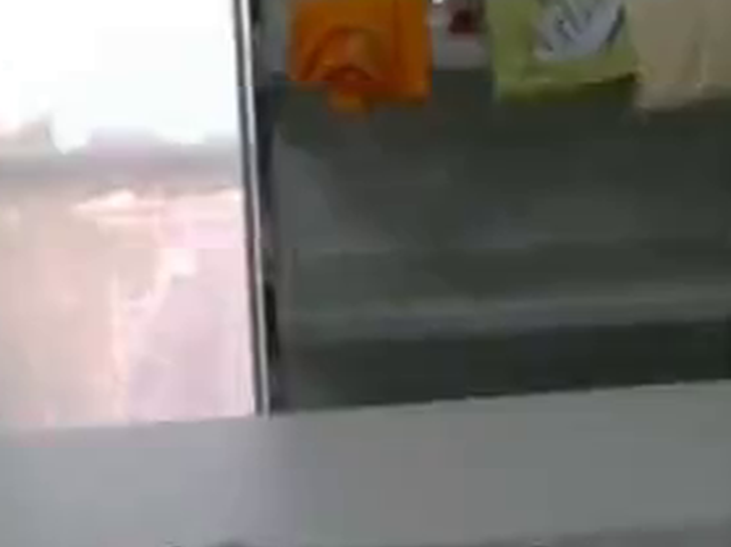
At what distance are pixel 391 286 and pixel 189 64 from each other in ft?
2.088

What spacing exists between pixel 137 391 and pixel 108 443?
1219 millimetres

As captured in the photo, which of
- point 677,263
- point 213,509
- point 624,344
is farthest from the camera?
point 624,344

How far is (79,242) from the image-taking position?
1.709 m

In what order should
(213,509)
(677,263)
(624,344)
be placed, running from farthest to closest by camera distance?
(624,344)
(677,263)
(213,509)

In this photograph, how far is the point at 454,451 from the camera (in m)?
0.575

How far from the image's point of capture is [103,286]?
1727mm

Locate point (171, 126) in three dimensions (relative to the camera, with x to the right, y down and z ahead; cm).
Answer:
(-37.8, -28.1, 168.4)

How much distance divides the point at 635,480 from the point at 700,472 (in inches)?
1.79

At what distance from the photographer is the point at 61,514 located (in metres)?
0.489

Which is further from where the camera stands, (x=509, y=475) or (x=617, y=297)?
(x=617, y=297)

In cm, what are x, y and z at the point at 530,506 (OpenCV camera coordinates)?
(9.5, 13.5, 49.6)

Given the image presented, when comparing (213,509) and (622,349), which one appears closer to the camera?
(213,509)

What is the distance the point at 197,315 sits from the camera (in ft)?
5.751

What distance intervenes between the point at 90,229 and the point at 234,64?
431 millimetres

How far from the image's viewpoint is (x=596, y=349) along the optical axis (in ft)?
5.359

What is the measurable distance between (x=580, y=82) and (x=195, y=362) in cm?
96.8

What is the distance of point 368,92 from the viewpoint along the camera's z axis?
3.765 ft

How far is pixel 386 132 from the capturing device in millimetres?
1545

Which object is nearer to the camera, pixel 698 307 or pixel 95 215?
pixel 698 307

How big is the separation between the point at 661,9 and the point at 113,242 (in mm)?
1067

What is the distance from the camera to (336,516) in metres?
0.483

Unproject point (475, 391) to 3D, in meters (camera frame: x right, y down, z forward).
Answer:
(0.202, 0.223, 1.621)
